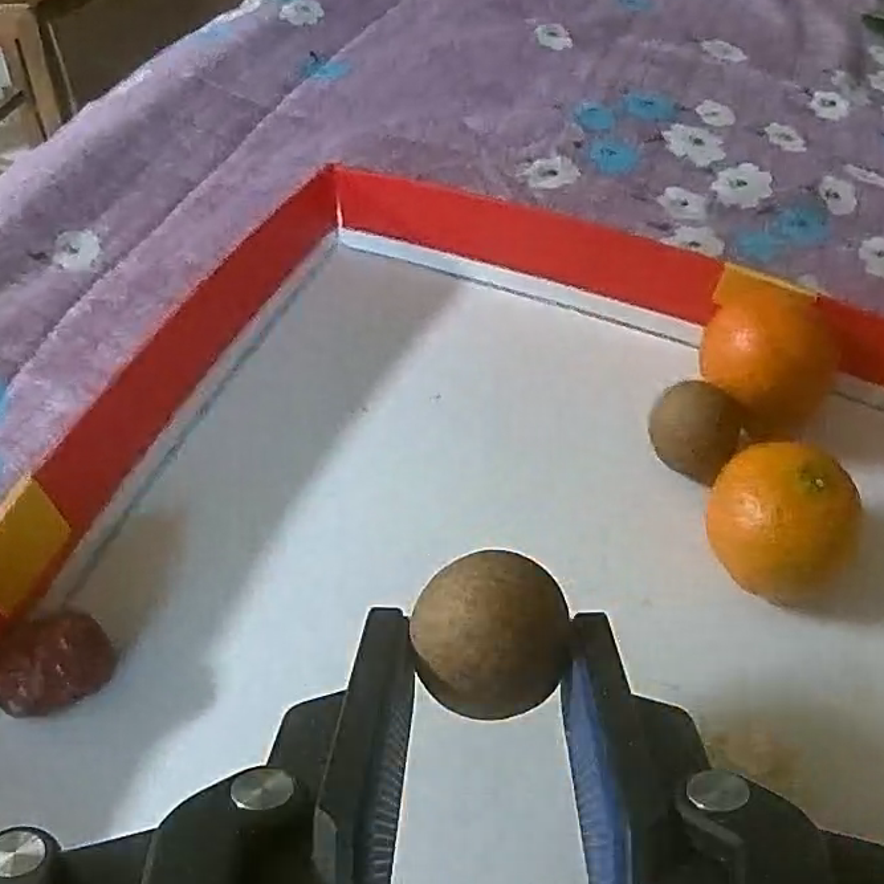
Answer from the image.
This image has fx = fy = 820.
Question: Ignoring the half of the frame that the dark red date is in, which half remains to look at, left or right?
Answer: right

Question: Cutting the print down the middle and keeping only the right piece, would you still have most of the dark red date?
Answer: no

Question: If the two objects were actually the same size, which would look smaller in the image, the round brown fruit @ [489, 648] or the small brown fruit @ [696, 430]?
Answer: the small brown fruit

